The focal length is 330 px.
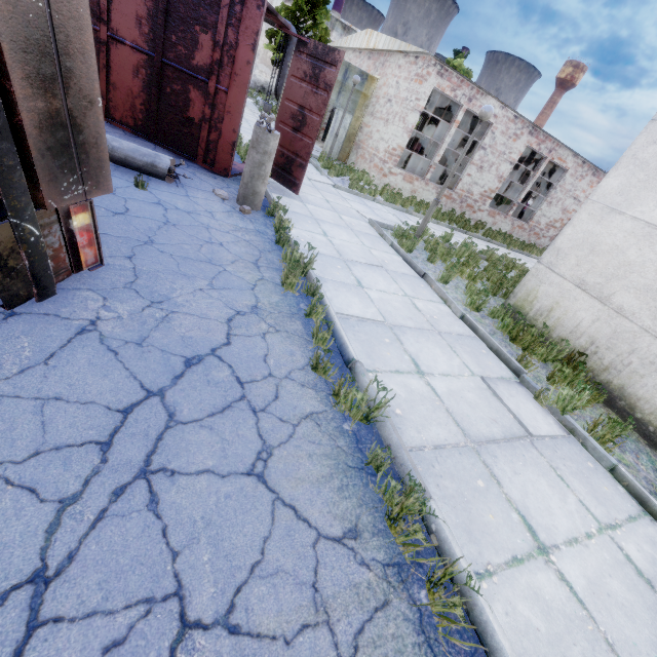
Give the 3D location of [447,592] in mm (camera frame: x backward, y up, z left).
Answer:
(-2141, -1723, -773)

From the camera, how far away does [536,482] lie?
332 centimetres

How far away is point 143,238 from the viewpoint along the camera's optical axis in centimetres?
412

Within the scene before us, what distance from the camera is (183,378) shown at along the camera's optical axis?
268 centimetres

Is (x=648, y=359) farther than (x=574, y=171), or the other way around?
(x=574, y=171)

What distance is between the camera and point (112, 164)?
5.60 meters

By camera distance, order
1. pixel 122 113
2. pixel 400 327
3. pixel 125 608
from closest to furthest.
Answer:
pixel 125 608, pixel 400 327, pixel 122 113

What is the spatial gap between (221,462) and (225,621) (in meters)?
0.85

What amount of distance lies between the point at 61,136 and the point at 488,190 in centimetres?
1875

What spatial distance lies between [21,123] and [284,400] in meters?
2.63

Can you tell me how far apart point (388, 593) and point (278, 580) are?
0.70m

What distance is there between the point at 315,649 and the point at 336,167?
14.0 metres

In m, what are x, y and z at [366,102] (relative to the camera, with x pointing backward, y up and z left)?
(-15.92, 10.97, -1.87)

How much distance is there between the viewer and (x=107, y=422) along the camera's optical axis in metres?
2.17

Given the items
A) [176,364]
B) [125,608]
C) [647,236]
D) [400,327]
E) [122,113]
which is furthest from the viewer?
[122,113]

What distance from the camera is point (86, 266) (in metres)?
3.07

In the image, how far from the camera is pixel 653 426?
499 cm

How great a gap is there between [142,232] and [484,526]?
489 centimetres

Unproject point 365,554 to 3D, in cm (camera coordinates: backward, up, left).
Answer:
(-213, -147, -24)

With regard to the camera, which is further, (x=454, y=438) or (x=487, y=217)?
(x=487, y=217)

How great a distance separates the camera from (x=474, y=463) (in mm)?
3205

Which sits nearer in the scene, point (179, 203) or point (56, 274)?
point (56, 274)

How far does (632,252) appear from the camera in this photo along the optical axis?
214 inches
